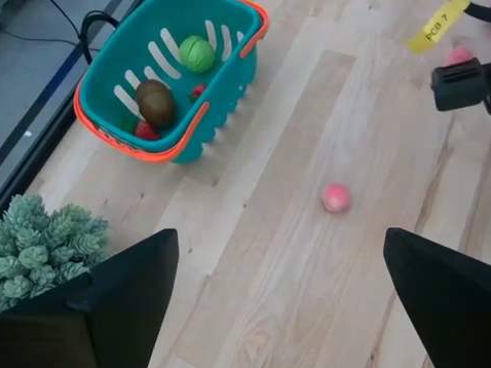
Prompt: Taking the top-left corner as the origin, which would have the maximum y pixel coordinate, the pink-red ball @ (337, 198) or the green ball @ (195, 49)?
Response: the pink-red ball

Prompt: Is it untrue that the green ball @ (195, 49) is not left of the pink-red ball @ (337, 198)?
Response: yes

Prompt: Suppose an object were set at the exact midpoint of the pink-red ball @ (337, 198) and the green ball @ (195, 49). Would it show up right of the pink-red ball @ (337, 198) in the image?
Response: no

